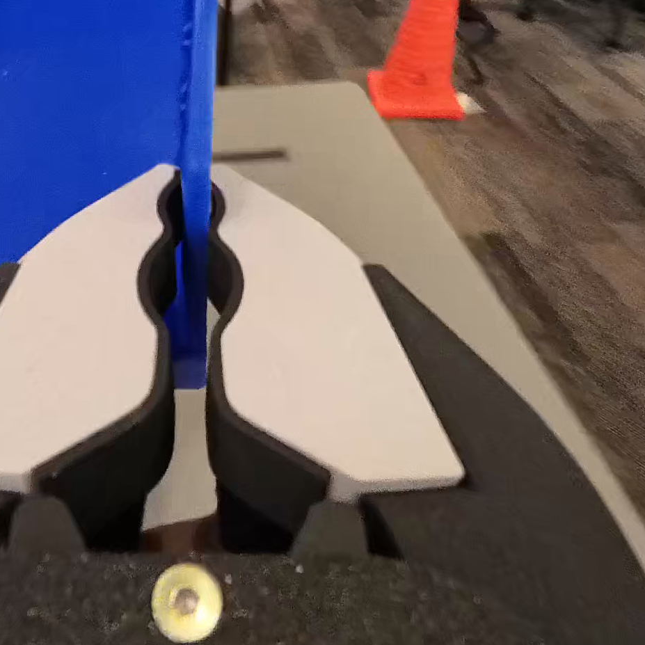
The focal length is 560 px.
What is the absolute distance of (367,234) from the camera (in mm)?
558

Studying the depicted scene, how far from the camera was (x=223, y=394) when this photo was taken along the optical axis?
75 mm

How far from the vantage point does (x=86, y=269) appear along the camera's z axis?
86 millimetres

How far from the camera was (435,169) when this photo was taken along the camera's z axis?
1.815 m

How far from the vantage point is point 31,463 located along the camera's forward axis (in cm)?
6.2

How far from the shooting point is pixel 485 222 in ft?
5.480

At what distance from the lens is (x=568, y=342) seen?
1.439m

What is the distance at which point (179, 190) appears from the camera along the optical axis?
11.1 centimetres
